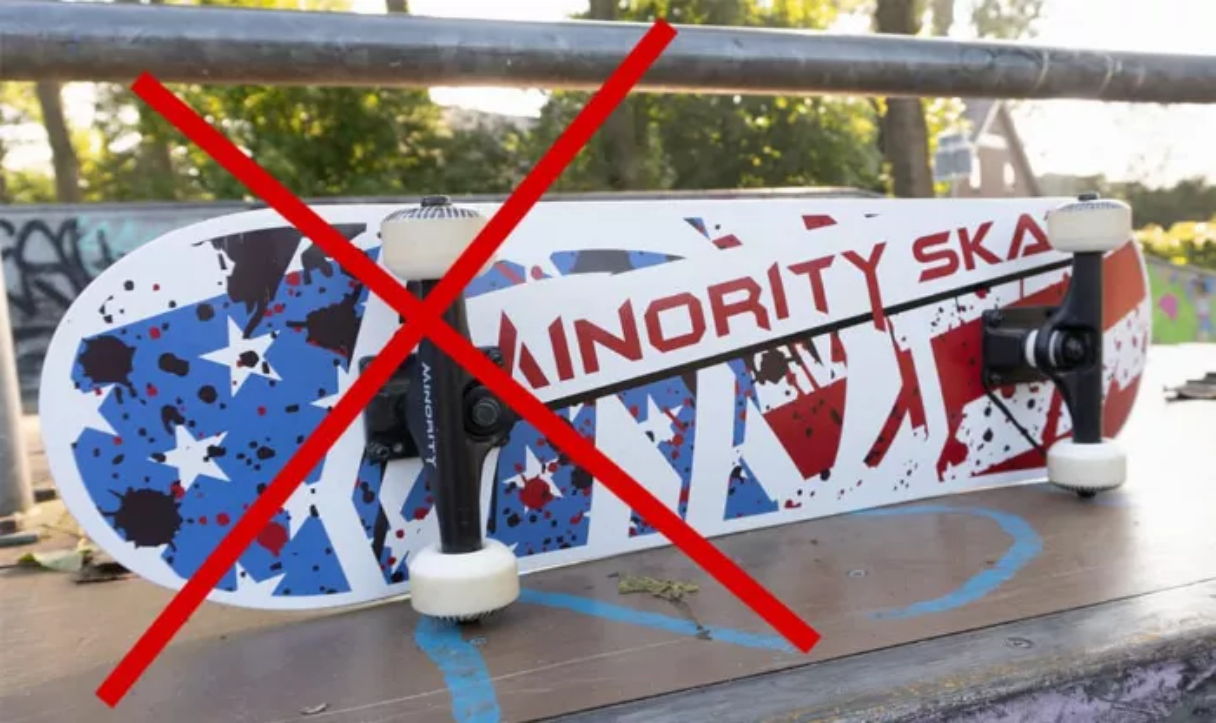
[request] Which one is less deep in the scene, the skateboard or the black skateboard truck at x=445, y=426?
(a) the black skateboard truck
(b) the skateboard
[reply] a
[request] depth from camera for the spot at x=999, y=475
(a) 93 millimeters
(b) 195 millimeters
(c) 408 millimeters
(d) 856 millimeters
[reply] d
[request] How far away does the spot at x=855, y=417 sit from the point where this was shot?
(a) 450 millimeters
(b) 810 millimeters
[reply] b
[request] How far back from the lens is the spot at x=461, y=600?
(a) 1018 millimeters
(b) 602 millimeters
(c) 356 millimeters
(d) 1722 millimeters
[reply] b
[request] how far the black skateboard truck at x=445, y=426 from the skateboard at x=614, y=353
(a) 157 millimeters
(b) 287 millimeters
(c) 85 millimeters
[reply] a
[request] How far from the camera would you say the spot at x=539, y=311 is?
(a) 483 millimeters
(b) 724 millimeters
[reply] b
[request] What distance is there between the spot at x=999, y=475 and the spot at x=539, y=311?
(a) 706 millimeters
(b) 179 millimeters
(c) 355 millimeters
[reply] c
